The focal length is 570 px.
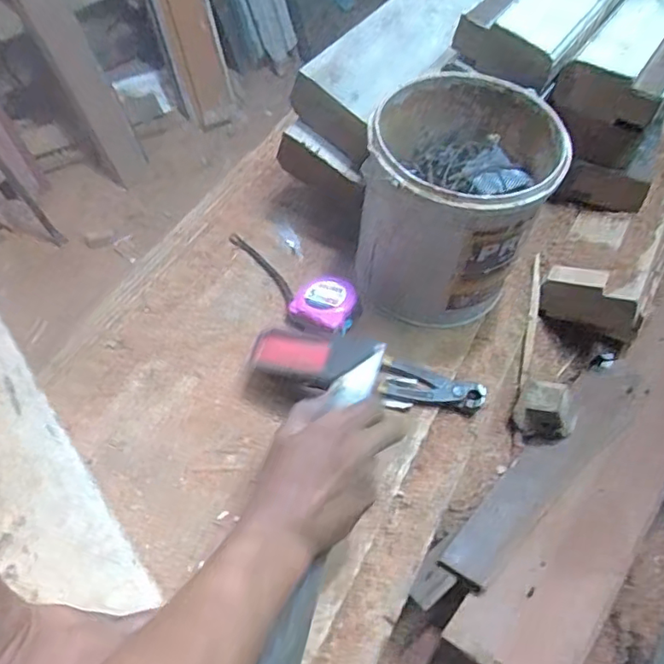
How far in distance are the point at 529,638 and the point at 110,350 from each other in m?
0.484

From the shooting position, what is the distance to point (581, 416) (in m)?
0.661

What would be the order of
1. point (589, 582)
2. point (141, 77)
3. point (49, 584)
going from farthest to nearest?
point (141, 77) > point (589, 582) > point (49, 584)

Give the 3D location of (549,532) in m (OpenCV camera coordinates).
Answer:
(0.218, 0.201, 0.575)

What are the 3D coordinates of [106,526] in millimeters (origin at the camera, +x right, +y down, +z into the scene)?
(-174, 150, 442)

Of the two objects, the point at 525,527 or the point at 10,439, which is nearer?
the point at 10,439

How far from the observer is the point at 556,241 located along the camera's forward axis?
695 millimetres

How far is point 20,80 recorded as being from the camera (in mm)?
1514

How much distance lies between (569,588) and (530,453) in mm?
151

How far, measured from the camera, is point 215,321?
1.999 feet

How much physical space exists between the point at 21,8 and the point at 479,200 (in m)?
1.484

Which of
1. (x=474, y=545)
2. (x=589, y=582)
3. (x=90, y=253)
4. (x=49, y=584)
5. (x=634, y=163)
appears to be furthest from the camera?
(x=90, y=253)

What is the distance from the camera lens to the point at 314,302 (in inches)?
23.29

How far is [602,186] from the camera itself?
708 mm

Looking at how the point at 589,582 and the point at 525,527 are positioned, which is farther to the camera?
the point at 525,527

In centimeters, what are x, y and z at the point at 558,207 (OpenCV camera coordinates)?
(29.3, -16.1, 74.2)

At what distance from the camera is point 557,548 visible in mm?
562

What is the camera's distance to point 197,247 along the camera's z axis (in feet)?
2.181

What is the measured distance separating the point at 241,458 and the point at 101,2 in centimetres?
158.6

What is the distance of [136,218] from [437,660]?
130.4 centimetres

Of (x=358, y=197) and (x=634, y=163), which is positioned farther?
(x=634, y=163)

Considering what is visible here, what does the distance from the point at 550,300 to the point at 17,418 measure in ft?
1.843

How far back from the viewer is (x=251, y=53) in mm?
1913
